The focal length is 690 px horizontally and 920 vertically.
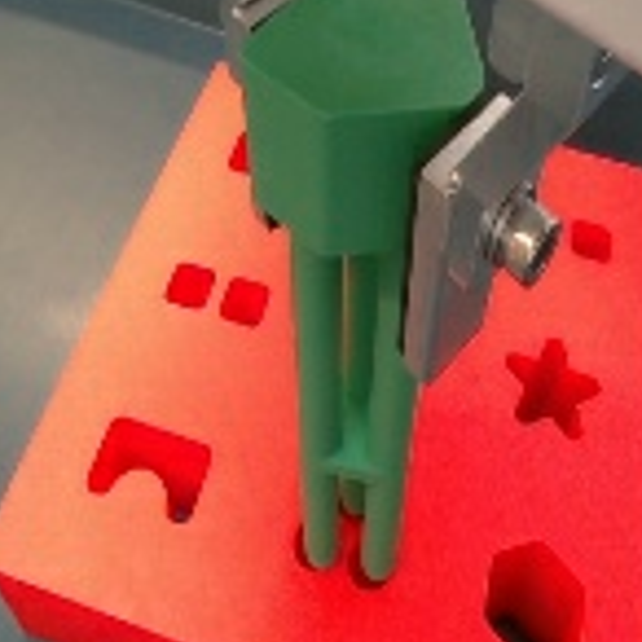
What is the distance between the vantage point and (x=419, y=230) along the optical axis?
11.4 centimetres

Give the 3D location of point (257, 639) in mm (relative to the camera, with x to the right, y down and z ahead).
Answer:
(-21, 79, 220)

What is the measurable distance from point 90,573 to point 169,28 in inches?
12.81

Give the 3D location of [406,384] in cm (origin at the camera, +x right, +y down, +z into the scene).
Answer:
(2.1, 1.2, 17.0)

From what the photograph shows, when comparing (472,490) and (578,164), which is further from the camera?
(578,164)

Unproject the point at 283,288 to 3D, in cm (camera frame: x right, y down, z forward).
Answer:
(-1.6, -1.0, 29.5)

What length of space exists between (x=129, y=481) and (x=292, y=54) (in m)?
0.16

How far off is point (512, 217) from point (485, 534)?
15.3 centimetres

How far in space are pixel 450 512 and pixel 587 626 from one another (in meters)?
0.05

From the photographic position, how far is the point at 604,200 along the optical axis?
1.065 feet

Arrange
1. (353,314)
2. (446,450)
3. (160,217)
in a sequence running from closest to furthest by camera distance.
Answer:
(353,314) < (446,450) < (160,217)

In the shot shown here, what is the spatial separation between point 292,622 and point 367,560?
3.0 centimetres

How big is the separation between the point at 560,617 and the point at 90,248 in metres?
0.27

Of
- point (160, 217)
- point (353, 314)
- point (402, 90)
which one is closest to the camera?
point (402, 90)

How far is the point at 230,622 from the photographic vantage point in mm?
223

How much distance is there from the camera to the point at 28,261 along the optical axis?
1.217ft

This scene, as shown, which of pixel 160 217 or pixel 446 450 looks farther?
pixel 160 217

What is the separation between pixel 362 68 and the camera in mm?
124

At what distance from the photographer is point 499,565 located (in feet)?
0.80

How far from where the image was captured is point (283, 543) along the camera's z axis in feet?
0.78

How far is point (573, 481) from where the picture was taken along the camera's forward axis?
250 millimetres

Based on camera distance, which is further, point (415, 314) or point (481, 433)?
point (481, 433)

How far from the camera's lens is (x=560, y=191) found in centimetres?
32.7
